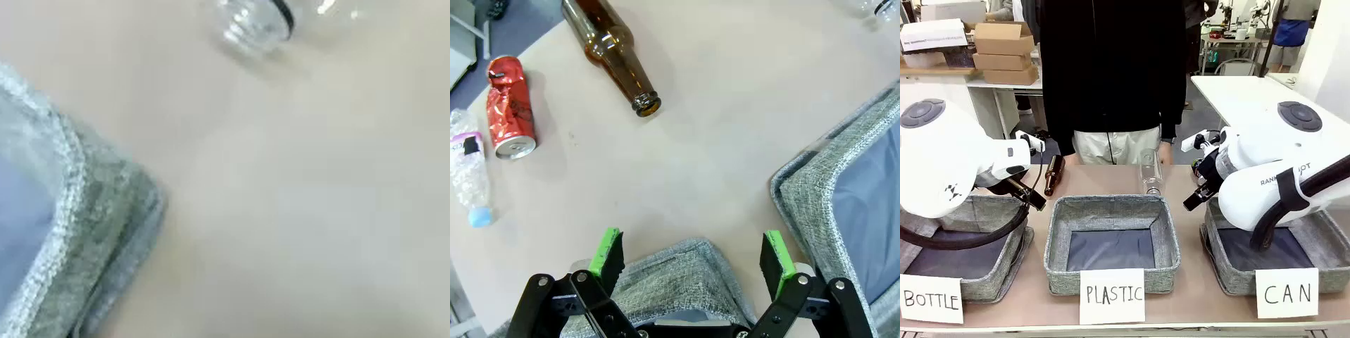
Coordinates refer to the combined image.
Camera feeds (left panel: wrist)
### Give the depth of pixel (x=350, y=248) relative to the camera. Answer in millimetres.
245 mm, roughly.

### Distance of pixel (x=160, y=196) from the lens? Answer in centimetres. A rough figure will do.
Depth: 25 cm.

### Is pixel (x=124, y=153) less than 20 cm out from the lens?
No.

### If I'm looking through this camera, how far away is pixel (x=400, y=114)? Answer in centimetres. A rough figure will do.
It's 26 cm away.

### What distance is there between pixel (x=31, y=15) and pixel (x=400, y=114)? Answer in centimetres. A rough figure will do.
About 20 cm apart.

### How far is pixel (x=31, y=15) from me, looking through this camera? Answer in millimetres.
Pixel (x=31, y=15) sits about 278 mm away.

